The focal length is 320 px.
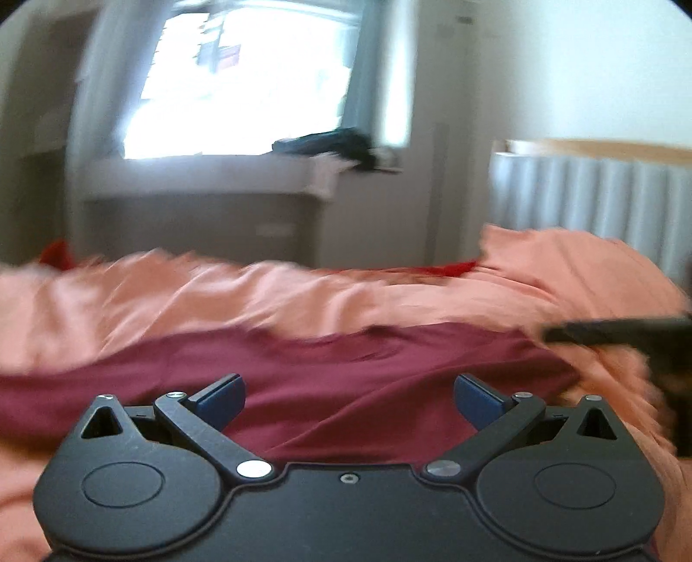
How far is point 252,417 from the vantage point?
25.4 cm

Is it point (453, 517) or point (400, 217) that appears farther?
point (400, 217)

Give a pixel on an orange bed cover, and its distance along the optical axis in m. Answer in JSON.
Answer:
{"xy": [216, 298], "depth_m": 0.482}

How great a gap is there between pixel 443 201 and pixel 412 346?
5.969ft

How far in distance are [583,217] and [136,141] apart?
2.489 meters

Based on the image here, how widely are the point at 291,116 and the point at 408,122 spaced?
3.212 feet

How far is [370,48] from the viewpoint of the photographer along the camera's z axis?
189.4cm

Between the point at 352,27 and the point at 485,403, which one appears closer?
the point at 485,403

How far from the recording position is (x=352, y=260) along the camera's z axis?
1886mm

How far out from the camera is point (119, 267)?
503mm

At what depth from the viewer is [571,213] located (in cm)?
109.1

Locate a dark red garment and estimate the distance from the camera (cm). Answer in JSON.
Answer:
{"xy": [346, 372], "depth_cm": 32.8}

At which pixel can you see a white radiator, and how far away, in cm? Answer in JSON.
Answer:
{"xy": [597, 199], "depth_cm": 96.5}

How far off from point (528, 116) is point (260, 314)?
1.901m

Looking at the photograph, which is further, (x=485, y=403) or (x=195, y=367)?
(x=195, y=367)

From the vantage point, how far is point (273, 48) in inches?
78.45

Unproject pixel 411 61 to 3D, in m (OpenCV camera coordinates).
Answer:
(0.376, -1.491, 1.617)

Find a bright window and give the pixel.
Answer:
(242, 82)

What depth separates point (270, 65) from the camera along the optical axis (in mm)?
2046

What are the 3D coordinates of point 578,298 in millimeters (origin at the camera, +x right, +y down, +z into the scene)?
(470, -1, 551)

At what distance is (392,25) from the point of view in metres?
1.717

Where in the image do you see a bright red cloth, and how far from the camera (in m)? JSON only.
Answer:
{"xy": [450, 268], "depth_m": 1.395}
